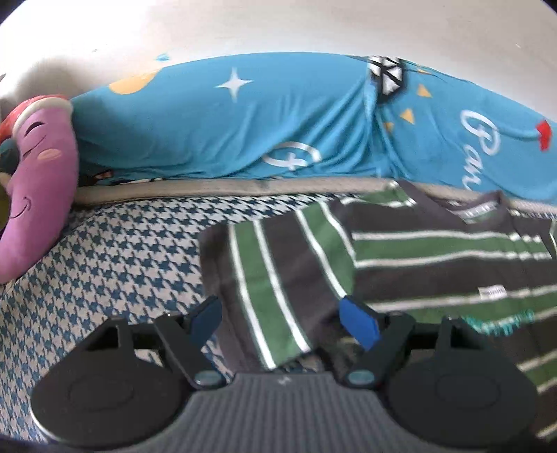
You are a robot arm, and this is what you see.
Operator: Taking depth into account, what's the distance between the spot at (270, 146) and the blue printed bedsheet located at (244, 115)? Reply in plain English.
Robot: Between the spot at (270, 146) and the blue printed bedsheet located at (244, 115), the distance is 5.5 centimetres.
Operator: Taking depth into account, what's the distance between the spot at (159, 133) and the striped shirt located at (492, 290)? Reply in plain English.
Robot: Between the spot at (159, 133) and the striped shirt located at (492, 290), the distance is 46.3 centimetres.
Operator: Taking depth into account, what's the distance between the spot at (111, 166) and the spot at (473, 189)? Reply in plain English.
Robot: Between the spot at (111, 166) and the spot at (473, 189), the distance is 57.6 centimetres.
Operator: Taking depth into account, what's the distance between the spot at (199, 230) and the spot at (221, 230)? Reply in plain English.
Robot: Between the spot at (199, 230) and the spot at (221, 230), the distance is 3.0 centimetres.
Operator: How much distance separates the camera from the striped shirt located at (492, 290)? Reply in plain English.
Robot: In this image, the depth of the striped shirt located at (492, 290) is roughly 20.4 centimetres.
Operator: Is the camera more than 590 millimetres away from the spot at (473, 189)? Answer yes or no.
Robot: No
